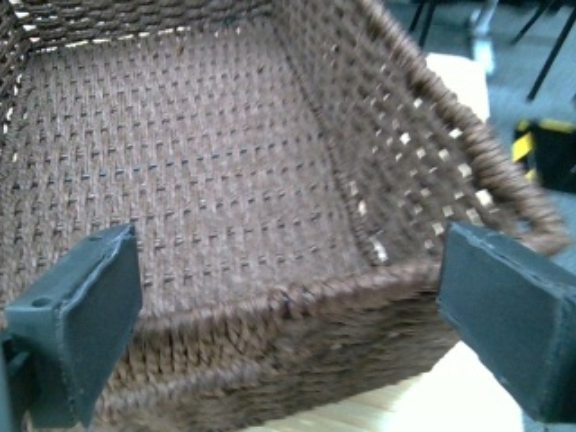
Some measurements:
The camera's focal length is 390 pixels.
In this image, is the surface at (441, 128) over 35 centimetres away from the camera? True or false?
false
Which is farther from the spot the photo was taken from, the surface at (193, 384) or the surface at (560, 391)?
the surface at (193, 384)
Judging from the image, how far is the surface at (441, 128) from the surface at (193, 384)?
13.4 centimetres
